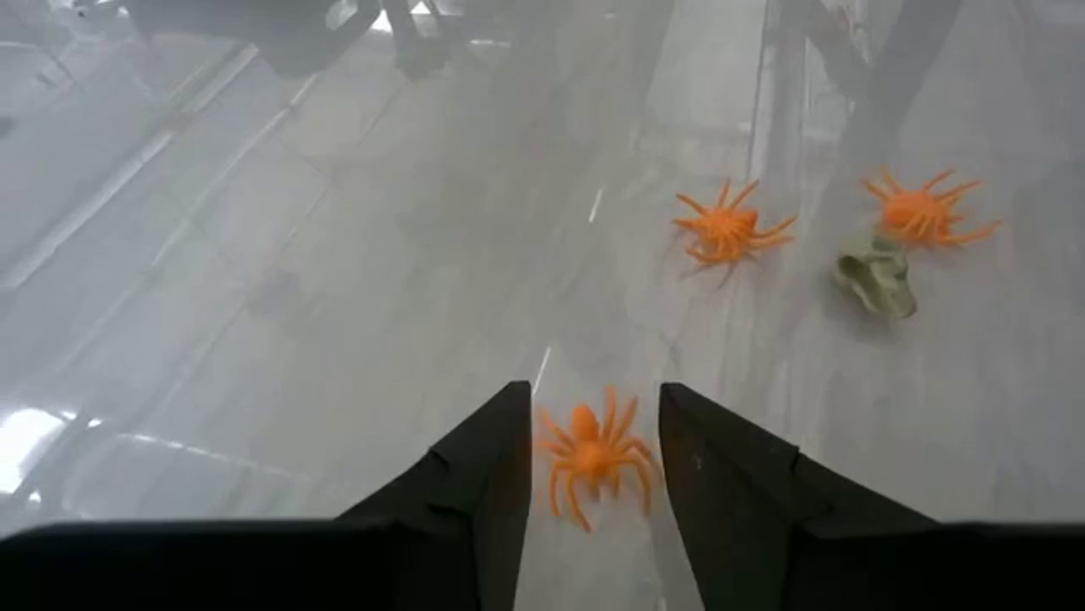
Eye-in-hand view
Before I do anything, I need to know how wide the skull at x=877, y=279 is. Reply in plain English. Approximately 1.9 centimeters.
I want to know how far the skull at x=877, y=279 is from the camera. Reply in plain English. 13.1 centimeters from the camera.
